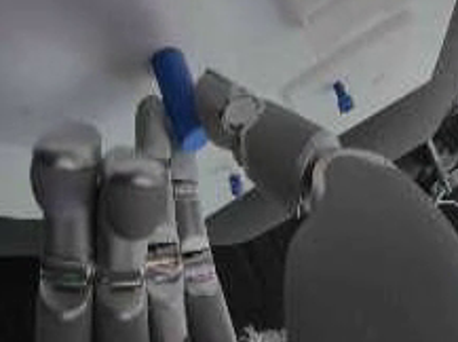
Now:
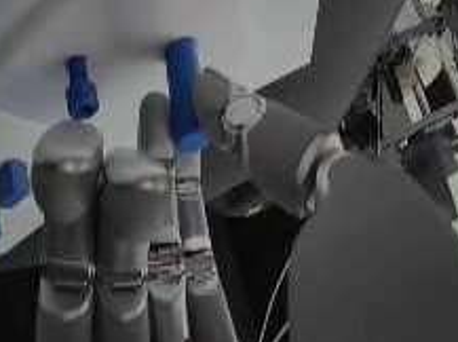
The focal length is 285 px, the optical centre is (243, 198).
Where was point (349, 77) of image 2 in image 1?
[452, 87]
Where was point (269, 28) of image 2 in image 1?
[414, 63]
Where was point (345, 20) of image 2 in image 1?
[453, 51]
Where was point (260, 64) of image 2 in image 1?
[404, 83]
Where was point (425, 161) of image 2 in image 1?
out of view
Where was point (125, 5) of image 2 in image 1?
[365, 57]
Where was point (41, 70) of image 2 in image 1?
[317, 86]
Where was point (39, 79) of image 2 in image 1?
[313, 90]
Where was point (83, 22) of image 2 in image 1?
[346, 63]
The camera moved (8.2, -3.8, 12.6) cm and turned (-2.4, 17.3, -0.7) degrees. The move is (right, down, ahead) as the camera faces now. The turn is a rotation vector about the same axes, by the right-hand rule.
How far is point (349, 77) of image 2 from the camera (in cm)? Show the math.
Match in image 1: (452, 87)
Lens distortion: too large to triangulate
Depth by eye ≈ 31.5 cm
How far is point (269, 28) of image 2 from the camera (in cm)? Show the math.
Match in image 1: (414, 63)
Lens distortion: too large to triangulate
Depth by eye ≈ 16.8 cm
